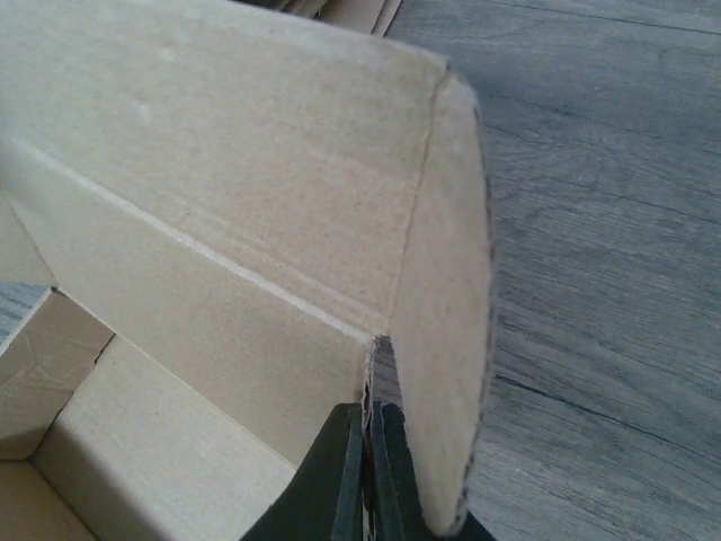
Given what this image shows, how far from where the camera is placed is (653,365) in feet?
0.658

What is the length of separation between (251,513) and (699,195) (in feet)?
0.900

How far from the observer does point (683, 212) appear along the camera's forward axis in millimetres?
221

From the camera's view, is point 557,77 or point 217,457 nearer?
point 217,457

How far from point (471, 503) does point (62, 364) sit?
0.221 m

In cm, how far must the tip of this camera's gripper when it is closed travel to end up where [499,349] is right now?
13.7

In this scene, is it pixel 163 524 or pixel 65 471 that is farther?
pixel 65 471

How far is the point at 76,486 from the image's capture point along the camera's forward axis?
233 millimetres

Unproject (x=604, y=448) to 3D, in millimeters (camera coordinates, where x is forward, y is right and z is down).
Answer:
(193, 109, 79)

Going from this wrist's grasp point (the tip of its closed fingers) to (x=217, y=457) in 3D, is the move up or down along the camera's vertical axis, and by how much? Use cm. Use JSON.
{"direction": "down", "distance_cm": 6.0}

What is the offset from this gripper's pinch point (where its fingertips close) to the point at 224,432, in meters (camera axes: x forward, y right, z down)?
(0.131, -0.071, 0.049)

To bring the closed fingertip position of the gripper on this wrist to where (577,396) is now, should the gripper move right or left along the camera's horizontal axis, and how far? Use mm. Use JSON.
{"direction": "right", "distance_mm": 100}

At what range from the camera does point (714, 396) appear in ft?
0.631

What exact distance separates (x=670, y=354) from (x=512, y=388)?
74 mm

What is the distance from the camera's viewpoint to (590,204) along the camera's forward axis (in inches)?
9.10

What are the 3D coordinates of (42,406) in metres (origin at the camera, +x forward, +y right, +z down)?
(0.236, -0.172, 0.074)

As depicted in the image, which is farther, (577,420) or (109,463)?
(109,463)

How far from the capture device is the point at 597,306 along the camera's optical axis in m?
0.213

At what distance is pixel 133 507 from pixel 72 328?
9.8cm

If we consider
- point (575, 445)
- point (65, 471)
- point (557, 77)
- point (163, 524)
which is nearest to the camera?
point (575, 445)

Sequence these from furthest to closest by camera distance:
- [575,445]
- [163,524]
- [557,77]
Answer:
[557,77] → [163,524] → [575,445]

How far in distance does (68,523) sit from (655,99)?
0.387 metres

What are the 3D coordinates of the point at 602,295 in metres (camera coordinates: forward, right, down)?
(0.215, 0.120, 0.012)

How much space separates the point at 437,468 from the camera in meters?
0.063

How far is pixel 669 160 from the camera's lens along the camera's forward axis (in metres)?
0.232

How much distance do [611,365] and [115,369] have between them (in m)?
0.262

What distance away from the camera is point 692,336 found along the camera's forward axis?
0.662 ft
